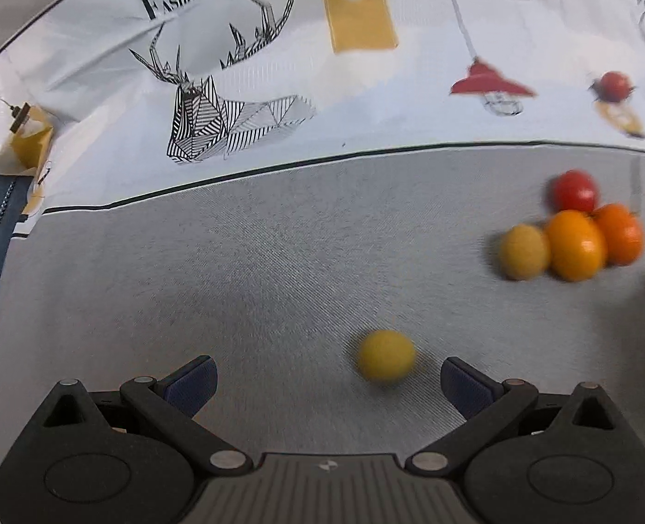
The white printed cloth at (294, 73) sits 266 millimetres from the camera.
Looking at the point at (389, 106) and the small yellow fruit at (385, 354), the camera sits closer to the small yellow fruit at (385, 354).
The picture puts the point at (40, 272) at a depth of 215 millimetres.
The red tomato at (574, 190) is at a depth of 161 millimetres.
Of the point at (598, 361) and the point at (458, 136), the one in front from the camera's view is the point at (598, 361).
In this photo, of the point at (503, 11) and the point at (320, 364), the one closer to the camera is the point at (320, 364).
